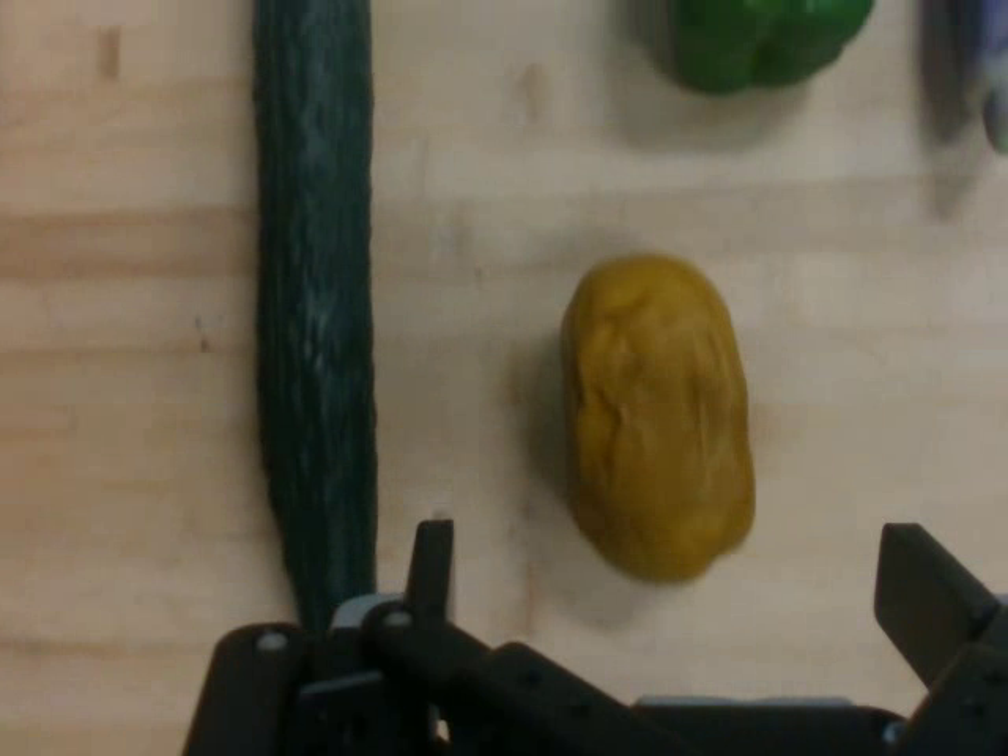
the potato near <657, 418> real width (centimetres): 5
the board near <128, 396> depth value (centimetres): 32
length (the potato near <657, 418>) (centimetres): 9
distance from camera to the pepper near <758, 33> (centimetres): 28
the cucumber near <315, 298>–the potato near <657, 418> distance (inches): 4
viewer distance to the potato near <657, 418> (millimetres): 255
